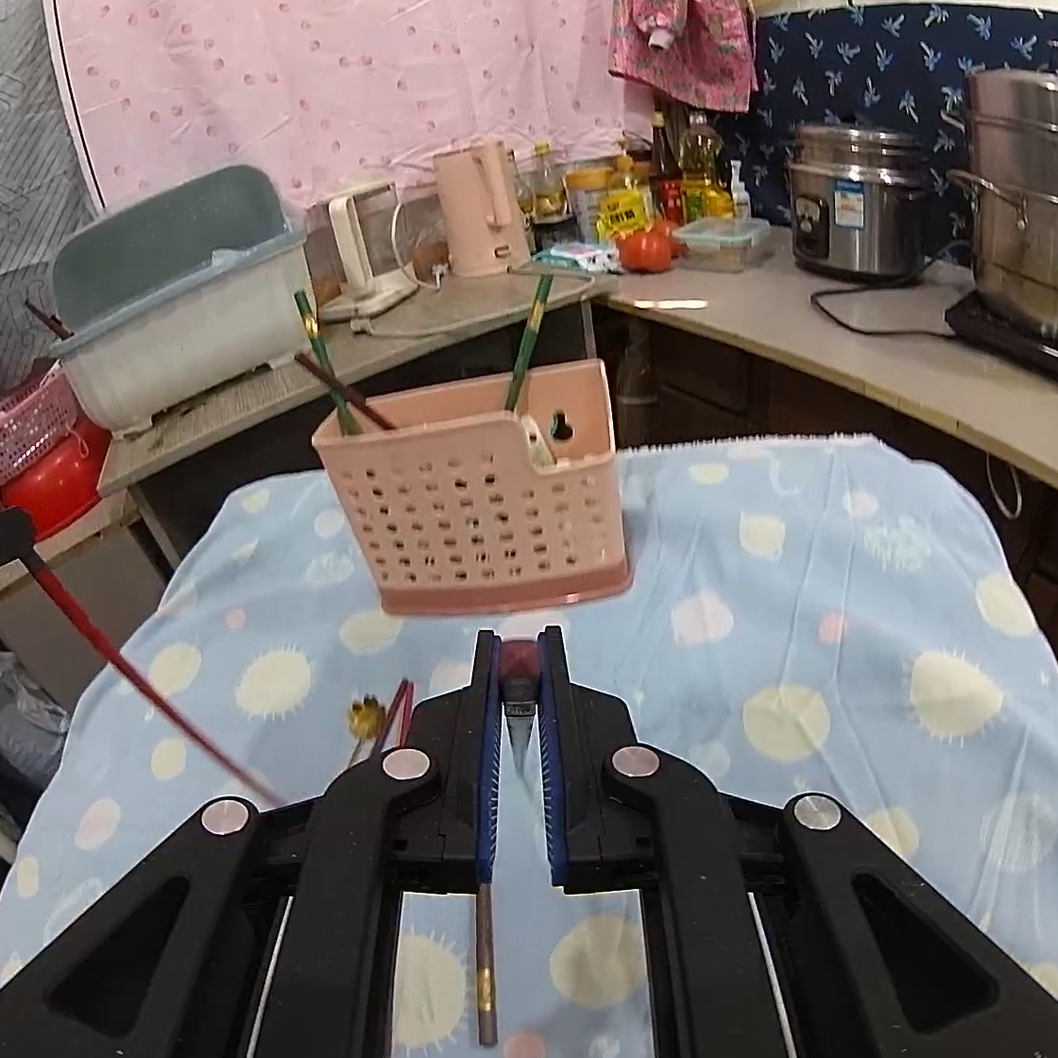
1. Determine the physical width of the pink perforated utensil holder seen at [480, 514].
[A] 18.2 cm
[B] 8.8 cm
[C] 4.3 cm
A
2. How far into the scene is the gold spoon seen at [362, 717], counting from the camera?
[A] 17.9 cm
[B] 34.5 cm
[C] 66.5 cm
B
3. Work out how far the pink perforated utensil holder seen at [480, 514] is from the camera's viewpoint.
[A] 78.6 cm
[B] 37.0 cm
B
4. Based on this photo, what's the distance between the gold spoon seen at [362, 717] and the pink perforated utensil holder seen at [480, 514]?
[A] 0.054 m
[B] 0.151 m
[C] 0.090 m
B
